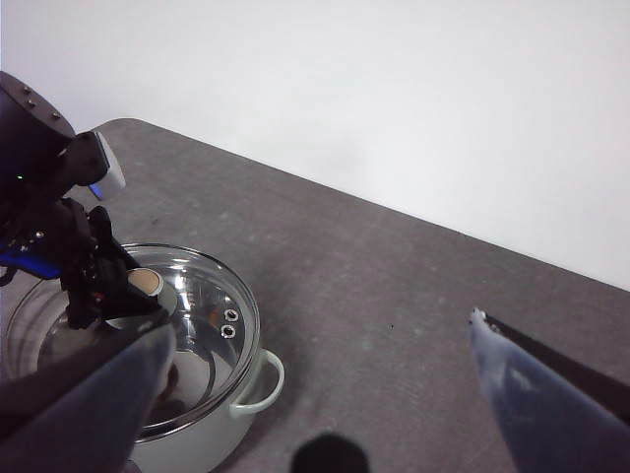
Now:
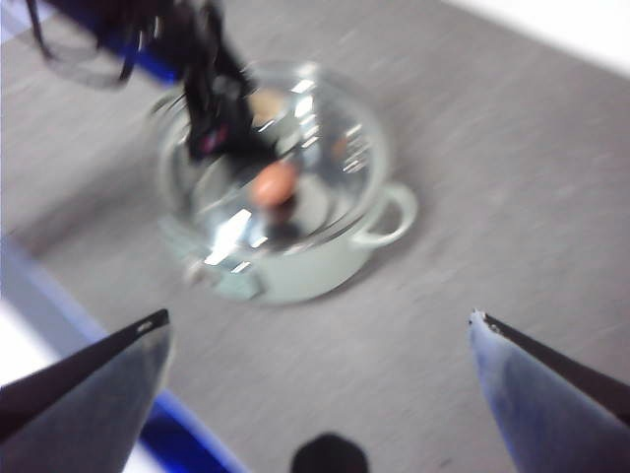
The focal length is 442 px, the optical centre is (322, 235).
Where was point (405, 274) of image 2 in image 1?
[290, 433]
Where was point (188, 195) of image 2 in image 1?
hidden
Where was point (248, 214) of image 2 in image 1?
hidden
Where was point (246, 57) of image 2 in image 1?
[126, 238]
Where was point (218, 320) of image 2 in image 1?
out of view
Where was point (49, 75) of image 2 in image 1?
out of view
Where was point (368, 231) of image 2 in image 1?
[247, 396]
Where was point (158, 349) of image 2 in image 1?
on the gripper
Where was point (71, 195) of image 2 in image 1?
out of view
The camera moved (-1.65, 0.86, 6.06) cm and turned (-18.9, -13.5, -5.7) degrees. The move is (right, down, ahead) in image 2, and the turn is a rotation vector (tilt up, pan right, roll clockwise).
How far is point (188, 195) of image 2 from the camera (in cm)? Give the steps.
Match in image 1: hidden, so can't triangulate
Depth by eye ≈ 49.0 cm
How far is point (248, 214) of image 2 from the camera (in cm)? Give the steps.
Match in image 1: hidden, so can't triangulate
Depth by eye ≈ 51.8 cm
